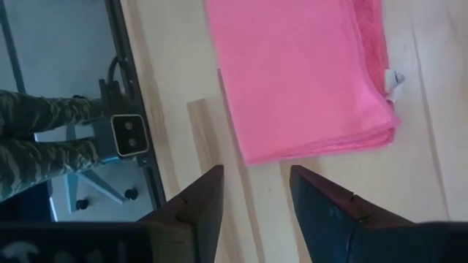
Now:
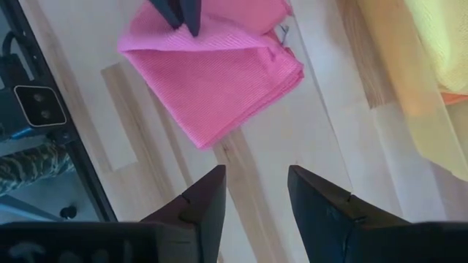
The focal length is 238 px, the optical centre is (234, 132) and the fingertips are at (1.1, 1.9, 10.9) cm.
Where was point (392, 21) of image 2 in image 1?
out of view
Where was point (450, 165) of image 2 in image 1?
out of view
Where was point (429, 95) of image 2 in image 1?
out of view
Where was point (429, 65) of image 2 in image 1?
out of view
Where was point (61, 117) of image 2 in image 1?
[144, 145]
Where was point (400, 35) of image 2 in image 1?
out of view
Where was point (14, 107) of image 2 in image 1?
[108, 136]
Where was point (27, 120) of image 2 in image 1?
[117, 149]
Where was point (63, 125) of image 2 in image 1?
[145, 152]
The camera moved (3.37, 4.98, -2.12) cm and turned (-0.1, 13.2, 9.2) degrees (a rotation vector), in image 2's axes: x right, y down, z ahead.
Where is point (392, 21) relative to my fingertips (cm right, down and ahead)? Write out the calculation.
Match in image 1: out of view, so can't triangulate
Depth by eye ≈ 20.1 cm
Right of the camera ≈ 13.5 cm
Down from the camera ≈ -9.5 cm
Offset = (right, down, depth) - fingertips = (13.5, -9.5, 20.1) - (1.1, 1.9, 10.9) = (12.4, -11.4, 9.2) cm
If I closed now, would that point be between the fingertips? no
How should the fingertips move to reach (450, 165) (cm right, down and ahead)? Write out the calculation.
Match in image 1: out of view, so can't triangulate
Depth by eye ≈ 21.0 cm
Right of the camera = (x - centre x) · depth / focal length = (450 - 234) · 21.0 / 238 = 19.1 cm
Down from the camera = (y - centre y) · depth / focal length = (165 - 132) · 21.0 / 238 = 2.9 cm
Offset = (right, down, depth) - fingertips = (19.1, 2.9, 21.0) - (1.1, 1.9, 10.9) = (18.0, 1.0, 10.1) cm
If I closed now, would that point be between the fingertips? no
